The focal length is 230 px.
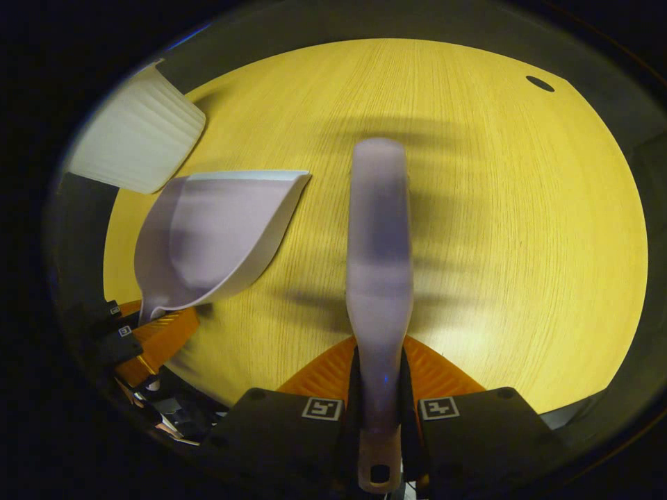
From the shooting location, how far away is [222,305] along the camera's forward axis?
0.194 m

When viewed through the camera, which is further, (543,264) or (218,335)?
(218,335)

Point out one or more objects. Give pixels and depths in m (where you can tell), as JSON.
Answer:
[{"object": "bin", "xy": [130, 146]}, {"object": "broom handle", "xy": [379, 235]}, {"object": "dustpan", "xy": [214, 235], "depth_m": 0.205}, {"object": "desktop", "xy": [520, 244], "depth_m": 0.126}]

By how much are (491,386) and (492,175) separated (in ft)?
0.671

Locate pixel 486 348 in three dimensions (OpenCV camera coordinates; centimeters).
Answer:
(11.3, 8.7, 12.4)

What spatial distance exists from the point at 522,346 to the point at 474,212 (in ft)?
0.439

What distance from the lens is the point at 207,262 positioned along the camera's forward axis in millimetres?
201

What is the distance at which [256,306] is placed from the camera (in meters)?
0.183

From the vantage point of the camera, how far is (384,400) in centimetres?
9.1

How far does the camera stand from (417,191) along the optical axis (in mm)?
156

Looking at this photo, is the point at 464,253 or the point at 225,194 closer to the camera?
the point at 464,253

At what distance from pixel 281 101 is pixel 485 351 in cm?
36.5

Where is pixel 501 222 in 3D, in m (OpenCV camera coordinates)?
(0.127, -0.025, 0.133)

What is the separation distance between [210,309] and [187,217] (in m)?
0.122

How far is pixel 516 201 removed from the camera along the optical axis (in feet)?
0.426

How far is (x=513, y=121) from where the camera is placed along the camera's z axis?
0.437 ft

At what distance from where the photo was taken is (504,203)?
133mm
